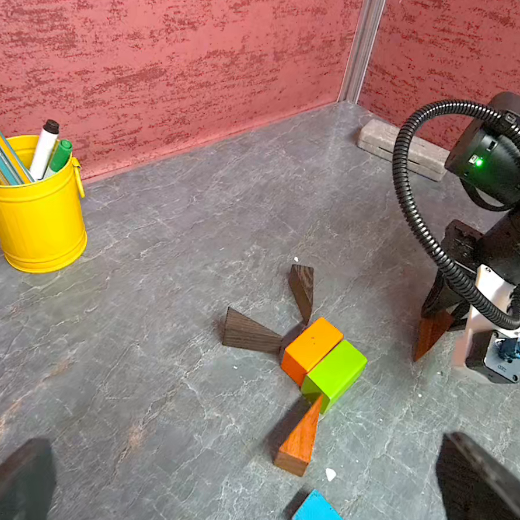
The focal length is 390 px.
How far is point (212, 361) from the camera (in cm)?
39.8
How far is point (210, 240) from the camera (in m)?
0.524
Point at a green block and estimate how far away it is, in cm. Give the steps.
Pixel: (334, 374)
Opposite edges: (310, 399), (358, 351)
Span in the image = √((358 - 310)² + (399 - 351)²) = 68 px
Real span ≈ 6.5 cm
Depth = focal length · real span / span in the image = 390 · 6.5 / 68 = 37.3 cm
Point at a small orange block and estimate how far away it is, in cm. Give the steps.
Pixel: (310, 347)
Opposite edges: (287, 373), (331, 324)
Span in the image = √((331 - 287)² + (373 - 324)²) = 66 px
Real span ≈ 6.5 cm
Depth = focal length · real span / span in the image = 390 · 6.5 / 66 = 38.4 cm
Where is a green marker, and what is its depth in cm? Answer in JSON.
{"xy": [61, 155], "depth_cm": 41.7}
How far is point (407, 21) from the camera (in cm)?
79.3
